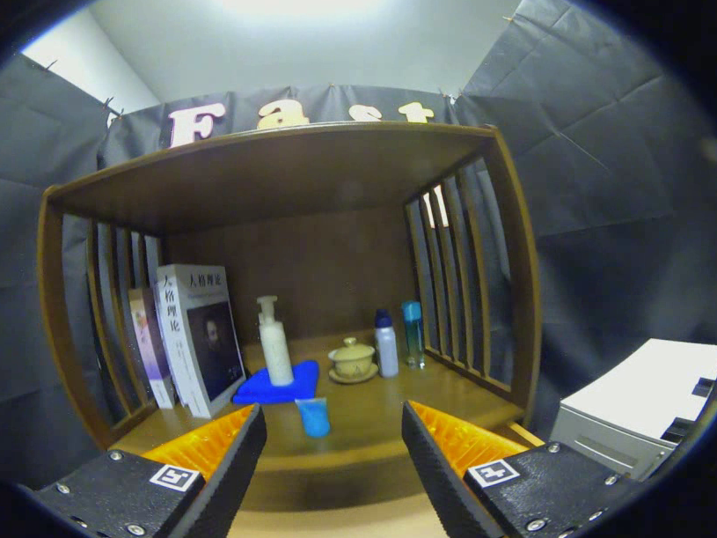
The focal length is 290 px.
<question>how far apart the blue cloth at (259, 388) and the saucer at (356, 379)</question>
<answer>6.4 inches</answer>
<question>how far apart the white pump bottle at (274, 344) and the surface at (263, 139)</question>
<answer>14.3 inches</answer>
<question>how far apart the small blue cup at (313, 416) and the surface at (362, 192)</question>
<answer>15.2 inches</answer>
